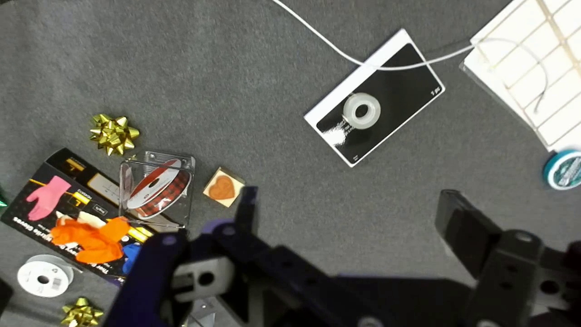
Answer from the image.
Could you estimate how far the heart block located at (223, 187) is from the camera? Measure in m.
The heart block located at (223, 187) sits about 0.546 m away.

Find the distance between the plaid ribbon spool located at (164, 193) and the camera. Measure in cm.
I'd say 45.9 cm.

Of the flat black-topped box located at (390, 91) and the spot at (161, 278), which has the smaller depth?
The nearer one is the spot at (161, 278).

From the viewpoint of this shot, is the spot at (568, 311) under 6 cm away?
No.

